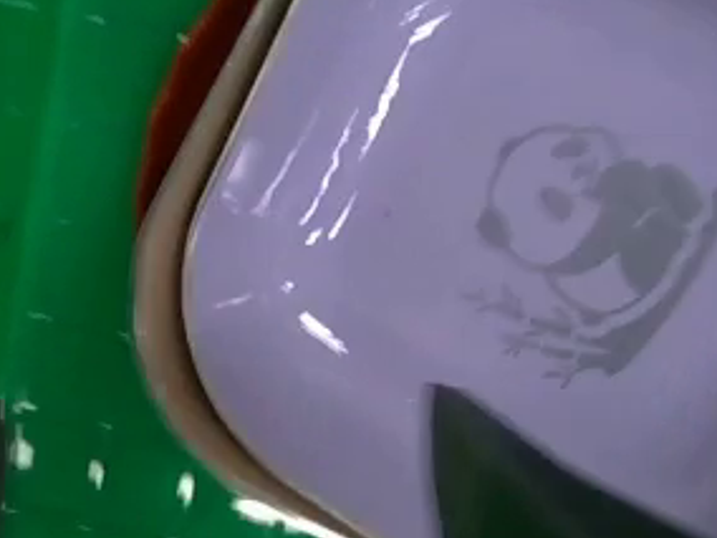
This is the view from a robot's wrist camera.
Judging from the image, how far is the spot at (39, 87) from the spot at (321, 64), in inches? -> roughly 2.9 inches
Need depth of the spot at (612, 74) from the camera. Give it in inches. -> roughly 8.7 inches
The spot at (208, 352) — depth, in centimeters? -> roughly 21.9 centimeters
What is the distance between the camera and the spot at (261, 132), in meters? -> roughly 0.211 meters
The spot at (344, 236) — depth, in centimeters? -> roughly 23.4 centimeters
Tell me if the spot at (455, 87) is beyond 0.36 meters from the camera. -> no
